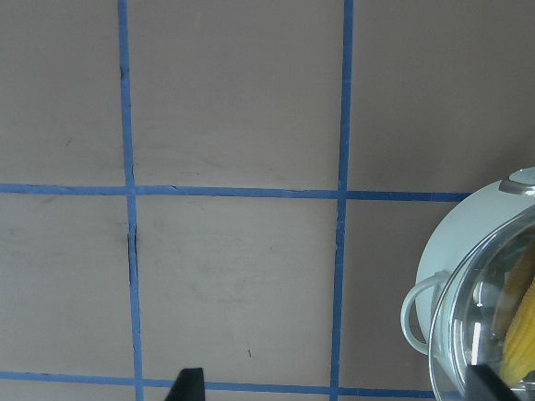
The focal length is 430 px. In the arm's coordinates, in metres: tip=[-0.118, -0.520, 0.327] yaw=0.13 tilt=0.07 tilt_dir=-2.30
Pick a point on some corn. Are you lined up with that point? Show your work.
Corn: pixel (521, 276)
Going straight down, the gripper lands at: (324, 229)
Offset right in the picture ~ 0.203 m
Offset up in the picture ~ -0.042 m
Picture right, in the arm's axes = (cos(yaw), sin(yaw)) = (cos(0.13), sin(0.13)) = (0.992, 0.130)
Picture up, in the arm's axes = (-sin(yaw), cos(yaw)) = (-0.130, 0.992)
Move = offset right * picture right + offset up * picture up = 0.203 * (0.992, 0.130) + (-0.042) * (-0.130, 0.992) = (0.207, -0.015) m
Goal = tip + move = (-0.118, -0.520) + (0.207, -0.015) = (0.089, -0.535) m
Distance to move = sqrt(0.207**2 + (-0.015)**2) = 0.208 m
Lined up (within 0.02 m)? 0.208 >= 0.02, so no
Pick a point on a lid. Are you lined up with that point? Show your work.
Lid: pixel (509, 327)
Going straight down, the gripper lands at: (324, 229)
Offset right in the picture ~ 0.183 m
Offset up in the picture ~ -0.087 m
Picture right, in the arm's axes = (cos(yaw), sin(yaw)) = (cos(0.13), sin(0.13)) = (0.992, 0.130)
Picture up, in the arm's axes = (-sin(yaw), cos(yaw)) = (-0.130, 0.992)
Move = offset right * picture right + offset up * picture up = 0.183 * (0.992, 0.130) + (-0.087) * (-0.130, 0.992) = (0.193, -0.063) m
Goal = tip + move = (-0.118, -0.520) + (0.193, -0.063) = (0.075, -0.583) m
Distance to move = sqrt(0.193**2 + (-0.063)**2) = 0.203 m
Lined up (within 0.02 m)? 0.203 >= 0.02, so no
